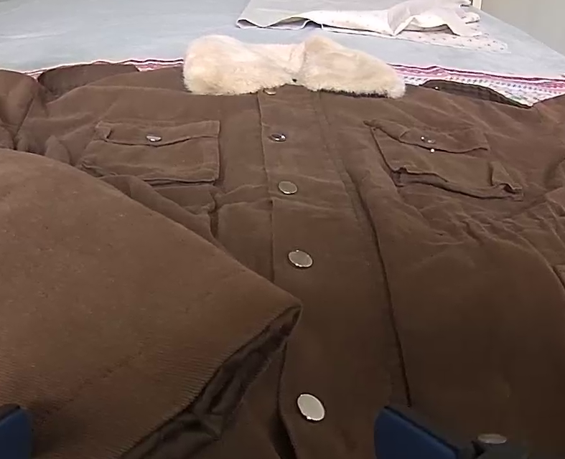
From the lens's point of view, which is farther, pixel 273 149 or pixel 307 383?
pixel 273 149

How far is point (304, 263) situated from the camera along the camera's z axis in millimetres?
316

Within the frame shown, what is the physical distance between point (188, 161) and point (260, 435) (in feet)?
0.902

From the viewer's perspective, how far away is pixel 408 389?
0.810 ft

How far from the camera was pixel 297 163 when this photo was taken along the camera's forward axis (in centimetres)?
44.5

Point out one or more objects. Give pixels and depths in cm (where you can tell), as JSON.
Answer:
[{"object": "large brown coat", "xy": [356, 228], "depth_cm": 35.5}, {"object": "cream fur collar", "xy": [291, 67], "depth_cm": 66.0}, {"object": "folded light sheet", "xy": [356, 6]}]

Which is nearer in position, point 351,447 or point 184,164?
point 351,447

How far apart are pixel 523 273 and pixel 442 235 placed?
0.064 metres

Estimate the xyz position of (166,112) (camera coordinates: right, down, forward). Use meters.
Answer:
(-0.116, -0.122, 0.536)

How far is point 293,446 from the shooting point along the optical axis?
21.1 centimetres

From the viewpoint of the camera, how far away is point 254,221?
1.166ft

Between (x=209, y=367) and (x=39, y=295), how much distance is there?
68 mm

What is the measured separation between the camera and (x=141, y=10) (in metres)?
1.170

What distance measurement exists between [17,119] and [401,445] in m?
0.493

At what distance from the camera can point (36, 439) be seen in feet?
0.449

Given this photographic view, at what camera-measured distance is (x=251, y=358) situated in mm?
177

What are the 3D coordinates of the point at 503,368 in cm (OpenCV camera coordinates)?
(11.8, 6.9, 25.8)

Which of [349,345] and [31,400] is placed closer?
[31,400]
